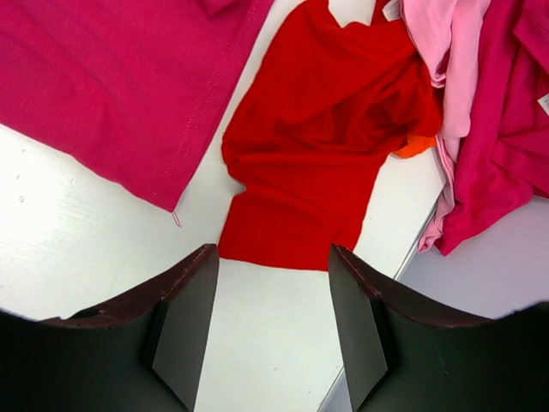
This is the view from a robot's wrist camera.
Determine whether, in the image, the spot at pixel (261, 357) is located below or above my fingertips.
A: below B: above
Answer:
A
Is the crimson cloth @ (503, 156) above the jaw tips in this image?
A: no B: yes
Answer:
B
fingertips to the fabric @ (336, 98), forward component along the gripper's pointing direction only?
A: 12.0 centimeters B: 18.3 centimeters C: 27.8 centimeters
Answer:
B
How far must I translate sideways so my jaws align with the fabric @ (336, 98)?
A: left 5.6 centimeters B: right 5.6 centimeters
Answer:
B
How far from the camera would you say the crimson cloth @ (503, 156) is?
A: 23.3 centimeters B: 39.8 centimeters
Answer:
B
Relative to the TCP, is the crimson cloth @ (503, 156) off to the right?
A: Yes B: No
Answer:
A
